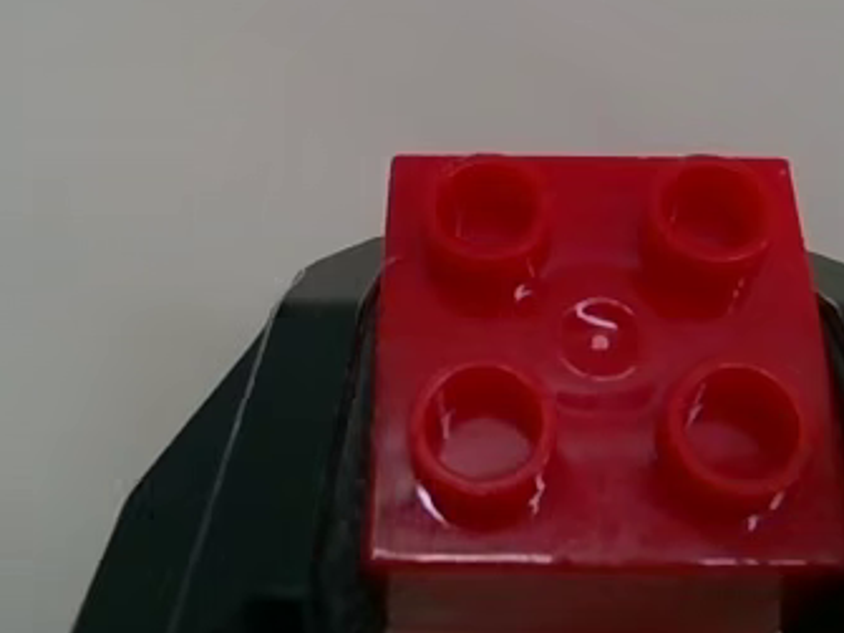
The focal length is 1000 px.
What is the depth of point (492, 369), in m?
0.066
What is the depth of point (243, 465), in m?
0.060
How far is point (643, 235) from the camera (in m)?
0.074
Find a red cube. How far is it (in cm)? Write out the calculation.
Pixel: (608, 460)
Edge pixels: (376, 411), (835, 411)
Size in the image = 835 − 376 = 459 px
Physical size ≈ 3.1 cm
Depth = focal length × physical size ÷ size in the image = 1000 × 3.1 ÷ 459 = 6.8 cm
